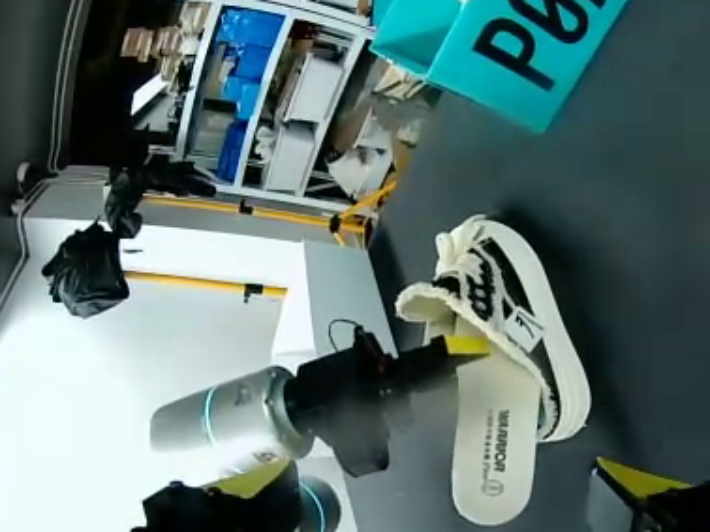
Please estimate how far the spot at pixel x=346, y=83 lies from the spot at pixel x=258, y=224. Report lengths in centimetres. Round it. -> Approximately 107 centimetres.
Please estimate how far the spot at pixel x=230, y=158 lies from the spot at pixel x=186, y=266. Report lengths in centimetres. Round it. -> Approximately 73 centimetres.
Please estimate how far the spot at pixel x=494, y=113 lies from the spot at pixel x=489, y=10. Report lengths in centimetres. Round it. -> Approximately 21 centimetres.
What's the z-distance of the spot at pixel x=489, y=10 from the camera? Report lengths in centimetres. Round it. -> Approximately 30 centimetres.
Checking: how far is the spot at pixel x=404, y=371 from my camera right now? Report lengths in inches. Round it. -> Approximately 13 inches.
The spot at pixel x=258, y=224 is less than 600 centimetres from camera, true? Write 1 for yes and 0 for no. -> 1
